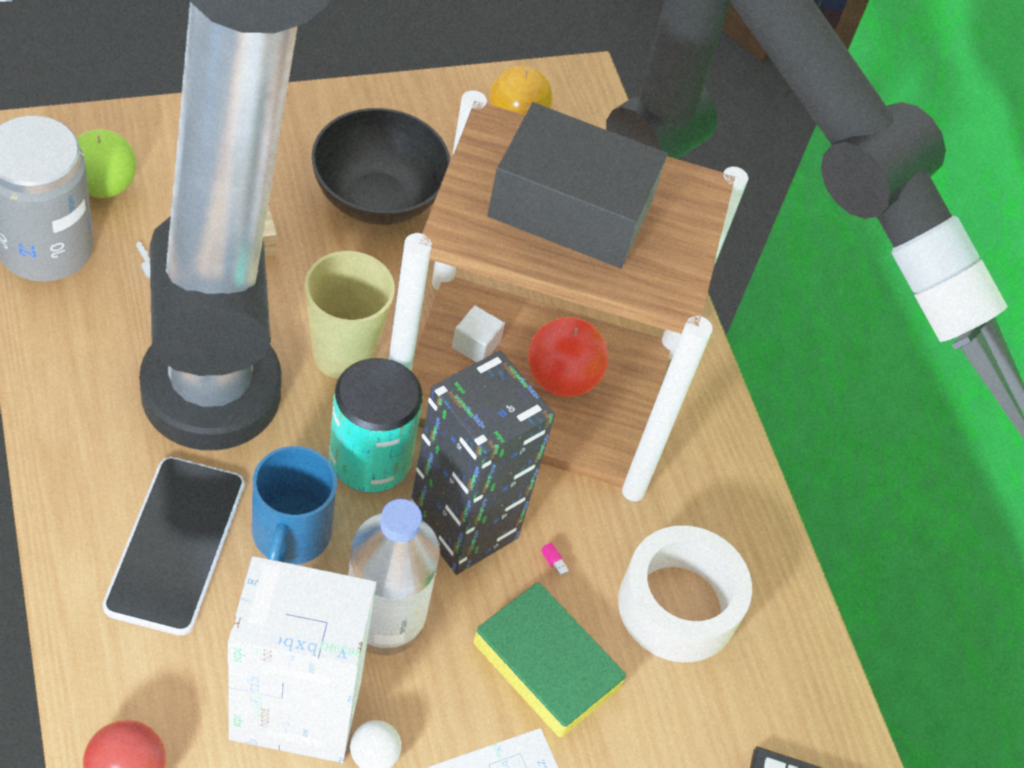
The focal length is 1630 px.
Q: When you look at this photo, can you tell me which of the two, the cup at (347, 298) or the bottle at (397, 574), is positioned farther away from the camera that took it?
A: the cup
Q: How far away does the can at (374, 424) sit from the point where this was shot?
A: 1.35 metres
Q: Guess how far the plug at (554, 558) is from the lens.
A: 1.41 metres
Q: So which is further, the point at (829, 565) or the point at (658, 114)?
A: the point at (829, 565)
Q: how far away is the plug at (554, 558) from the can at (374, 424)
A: 0.20 metres
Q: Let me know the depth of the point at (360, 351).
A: 1.46 metres
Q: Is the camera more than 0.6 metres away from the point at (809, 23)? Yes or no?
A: yes
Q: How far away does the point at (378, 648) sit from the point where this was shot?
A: 1.34 metres
